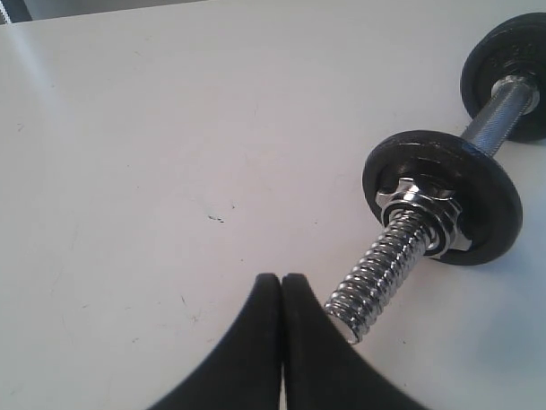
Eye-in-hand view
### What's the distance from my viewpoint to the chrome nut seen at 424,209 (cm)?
23.5 centimeters

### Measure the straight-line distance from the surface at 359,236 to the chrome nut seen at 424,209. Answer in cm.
6.7 centimeters

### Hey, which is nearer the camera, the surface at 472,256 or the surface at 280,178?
the surface at 472,256

